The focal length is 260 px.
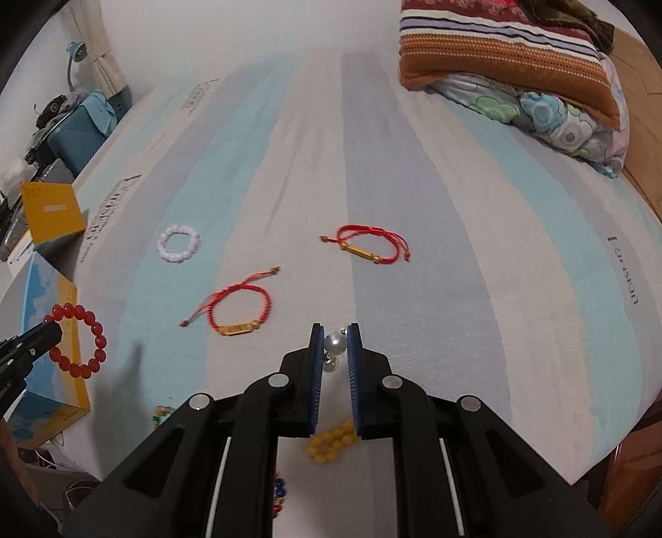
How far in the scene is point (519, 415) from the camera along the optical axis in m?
0.173

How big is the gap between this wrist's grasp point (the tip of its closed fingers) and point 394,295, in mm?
133

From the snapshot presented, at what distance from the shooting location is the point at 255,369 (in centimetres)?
21.5

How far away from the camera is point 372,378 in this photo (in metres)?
0.080

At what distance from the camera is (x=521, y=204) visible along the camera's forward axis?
12.61 inches

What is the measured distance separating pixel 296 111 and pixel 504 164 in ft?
1.544

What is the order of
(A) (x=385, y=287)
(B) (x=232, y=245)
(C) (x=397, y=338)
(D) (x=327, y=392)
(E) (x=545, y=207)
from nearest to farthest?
(D) (x=327, y=392), (C) (x=397, y=338), (A) (x=385, y=287), (B) (x=232, y=245), (E) (x=545, y=207)

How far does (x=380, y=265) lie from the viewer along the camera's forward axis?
10.53 inches

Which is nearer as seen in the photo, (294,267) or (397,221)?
(294,267)

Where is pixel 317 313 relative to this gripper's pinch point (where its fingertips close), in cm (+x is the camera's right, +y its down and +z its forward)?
(-2.1, 0.5, 11.3)

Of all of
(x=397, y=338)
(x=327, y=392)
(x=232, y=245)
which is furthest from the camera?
(x=232, y=245)

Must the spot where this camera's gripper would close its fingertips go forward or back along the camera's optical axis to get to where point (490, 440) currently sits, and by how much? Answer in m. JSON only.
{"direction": "back", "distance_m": 0.081}

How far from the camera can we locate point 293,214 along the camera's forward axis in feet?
1.034

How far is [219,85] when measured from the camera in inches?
26.73

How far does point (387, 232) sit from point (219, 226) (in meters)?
0.220

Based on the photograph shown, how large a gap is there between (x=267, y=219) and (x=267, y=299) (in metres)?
0.119

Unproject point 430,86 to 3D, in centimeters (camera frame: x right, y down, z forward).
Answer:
(27.6, -54.7, 58.0)

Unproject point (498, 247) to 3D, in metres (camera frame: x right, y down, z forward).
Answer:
(0.202, -0.028, 0.276)

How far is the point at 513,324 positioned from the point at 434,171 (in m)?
0.258

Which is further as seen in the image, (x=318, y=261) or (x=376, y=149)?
(x=376, y=149)

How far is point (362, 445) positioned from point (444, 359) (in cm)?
10.8

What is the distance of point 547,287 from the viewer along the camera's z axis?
24.2 centimetres

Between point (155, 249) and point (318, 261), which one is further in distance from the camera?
point (155, 249)

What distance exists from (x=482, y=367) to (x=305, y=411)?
0.210 meters

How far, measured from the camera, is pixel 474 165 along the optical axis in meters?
0.378

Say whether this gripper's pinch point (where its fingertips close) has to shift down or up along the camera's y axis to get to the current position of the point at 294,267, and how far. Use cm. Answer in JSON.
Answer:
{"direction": "up", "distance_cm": 3.9}

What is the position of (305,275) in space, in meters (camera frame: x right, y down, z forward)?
(-0.034, 0.005, 0.265)
